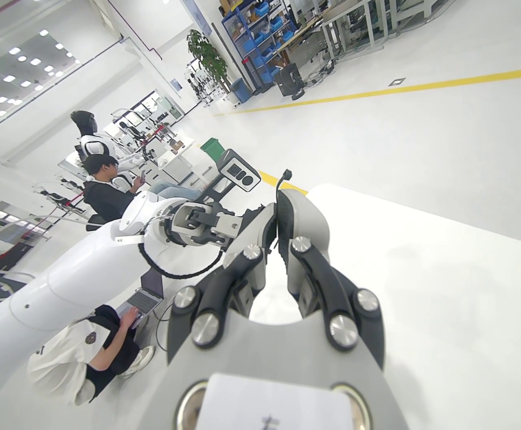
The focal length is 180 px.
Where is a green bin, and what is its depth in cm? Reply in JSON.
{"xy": [212, 147], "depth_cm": 244.1}
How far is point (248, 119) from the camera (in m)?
3.903
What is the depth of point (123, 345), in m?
1.253
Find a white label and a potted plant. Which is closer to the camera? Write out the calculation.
White label: pixel (236, 402), depth ≈ 4.3 cm
Potted plant: pixel (203, 51), depth ≈ 420.6 cm
Comparison: 4.3 < 420.6
Answer: white label
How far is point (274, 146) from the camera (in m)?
2.504
